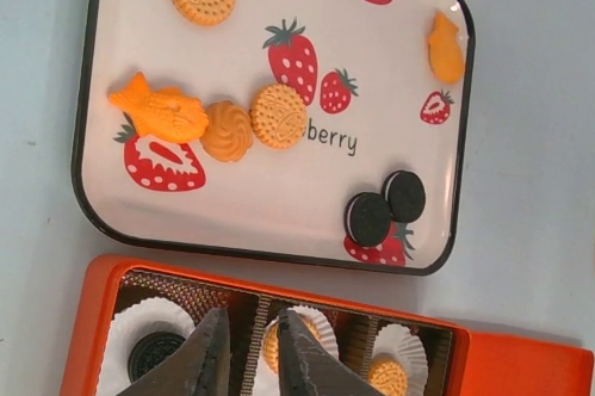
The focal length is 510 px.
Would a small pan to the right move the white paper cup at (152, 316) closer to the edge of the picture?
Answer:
yes
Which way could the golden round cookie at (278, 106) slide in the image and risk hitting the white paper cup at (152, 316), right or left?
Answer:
left
